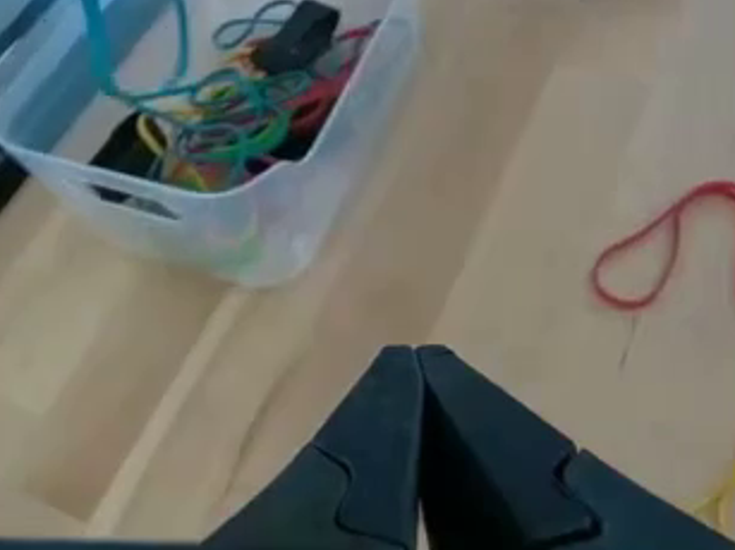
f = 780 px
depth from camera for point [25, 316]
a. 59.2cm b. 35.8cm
b. 35.8cm
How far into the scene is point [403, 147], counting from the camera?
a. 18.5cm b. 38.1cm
b. 38.1cm
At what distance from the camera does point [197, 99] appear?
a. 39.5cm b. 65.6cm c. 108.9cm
a. 39.5cm
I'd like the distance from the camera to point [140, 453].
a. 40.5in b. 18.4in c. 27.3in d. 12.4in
d. 12.4in
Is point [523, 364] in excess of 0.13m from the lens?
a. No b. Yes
b. Yes
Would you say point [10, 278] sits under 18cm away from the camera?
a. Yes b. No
b. No
